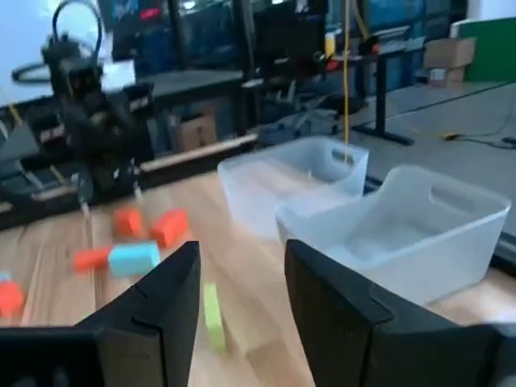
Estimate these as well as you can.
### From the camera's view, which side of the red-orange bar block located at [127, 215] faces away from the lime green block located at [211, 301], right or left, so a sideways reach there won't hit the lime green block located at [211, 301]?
left

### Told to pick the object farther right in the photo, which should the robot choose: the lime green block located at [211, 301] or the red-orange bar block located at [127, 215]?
the lime green block

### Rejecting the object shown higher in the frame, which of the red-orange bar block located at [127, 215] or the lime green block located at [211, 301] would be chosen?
the lime green block

